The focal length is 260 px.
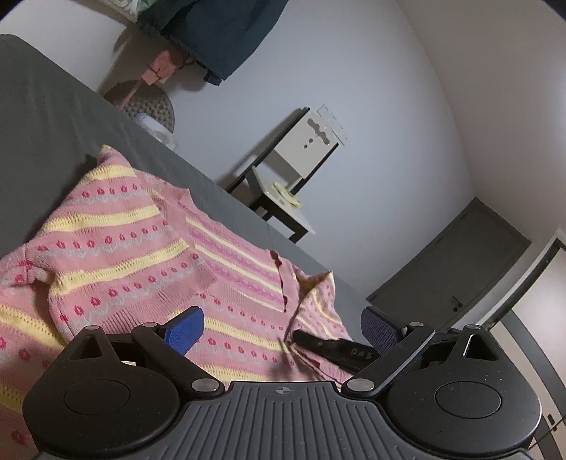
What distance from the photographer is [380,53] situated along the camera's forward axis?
54.31 inches

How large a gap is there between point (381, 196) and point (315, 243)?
692mm

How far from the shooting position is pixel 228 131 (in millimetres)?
1508

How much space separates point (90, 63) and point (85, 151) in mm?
1001

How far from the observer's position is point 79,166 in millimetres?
204

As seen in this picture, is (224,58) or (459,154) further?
(459,154)

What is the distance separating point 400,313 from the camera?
2.501 m

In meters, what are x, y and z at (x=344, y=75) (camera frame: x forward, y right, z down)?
(1.444, 0.422, -1.107)

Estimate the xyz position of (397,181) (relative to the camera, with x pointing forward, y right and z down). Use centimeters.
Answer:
(204.6, 99.9, -53.5)

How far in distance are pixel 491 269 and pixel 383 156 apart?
1730 mm

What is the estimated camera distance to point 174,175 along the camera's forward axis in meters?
0.371

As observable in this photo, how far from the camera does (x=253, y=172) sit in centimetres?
146.1

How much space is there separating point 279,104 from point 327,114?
12.88 inches

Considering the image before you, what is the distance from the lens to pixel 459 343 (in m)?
0.072

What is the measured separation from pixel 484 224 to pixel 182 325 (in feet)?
10.889

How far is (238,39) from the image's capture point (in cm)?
90.9

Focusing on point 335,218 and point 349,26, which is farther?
point 335,218

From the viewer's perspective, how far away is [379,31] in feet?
4.166

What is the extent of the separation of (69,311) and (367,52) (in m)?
1.961

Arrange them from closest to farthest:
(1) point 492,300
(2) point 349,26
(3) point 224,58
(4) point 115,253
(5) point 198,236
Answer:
(4) point 115,253
(5) point 198,236
(3) point 224,58
(2) point 349,26
(1) point 492,300

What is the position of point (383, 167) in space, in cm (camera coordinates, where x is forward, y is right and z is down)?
(193.3, 82.5, -61.5)

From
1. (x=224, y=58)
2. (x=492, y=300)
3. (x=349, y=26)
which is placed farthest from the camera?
(x=492, y=300)
